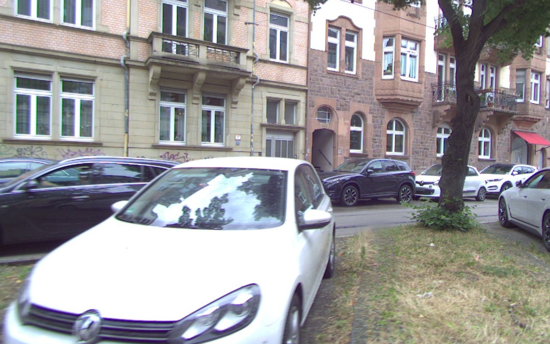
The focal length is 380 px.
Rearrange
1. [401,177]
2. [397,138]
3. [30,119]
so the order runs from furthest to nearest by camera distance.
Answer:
1. [397,138]
2. [401,177]
3. [30,119]

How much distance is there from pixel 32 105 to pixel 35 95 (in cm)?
44

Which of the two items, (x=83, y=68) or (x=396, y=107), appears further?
(x=396, y=107)

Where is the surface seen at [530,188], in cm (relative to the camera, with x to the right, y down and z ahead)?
(505, 32, 738)

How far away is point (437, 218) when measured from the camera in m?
7.27

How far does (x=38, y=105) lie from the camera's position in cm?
1263

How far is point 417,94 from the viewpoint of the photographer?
64.1 ft

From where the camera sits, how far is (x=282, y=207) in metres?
2.80

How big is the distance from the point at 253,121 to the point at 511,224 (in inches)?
401

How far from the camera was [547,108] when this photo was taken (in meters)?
27.4

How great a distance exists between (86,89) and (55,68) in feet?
3.81

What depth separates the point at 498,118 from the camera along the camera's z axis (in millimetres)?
24074

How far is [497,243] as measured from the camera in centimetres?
588

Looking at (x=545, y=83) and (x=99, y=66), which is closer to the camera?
(x=99, y=66)

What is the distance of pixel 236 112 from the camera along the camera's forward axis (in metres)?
15.4

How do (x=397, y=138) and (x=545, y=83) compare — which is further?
(x=545, y=83)

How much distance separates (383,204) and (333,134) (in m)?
6.19

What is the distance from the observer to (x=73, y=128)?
1298 centimetres

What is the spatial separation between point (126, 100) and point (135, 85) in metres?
0.61

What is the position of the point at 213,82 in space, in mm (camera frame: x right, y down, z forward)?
(-2430, -3395, 14857)

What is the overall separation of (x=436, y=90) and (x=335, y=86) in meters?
9.60

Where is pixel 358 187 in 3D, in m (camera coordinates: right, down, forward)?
(2.92, 0.51, 13.10)

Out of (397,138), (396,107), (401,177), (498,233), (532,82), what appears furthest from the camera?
(532,82)
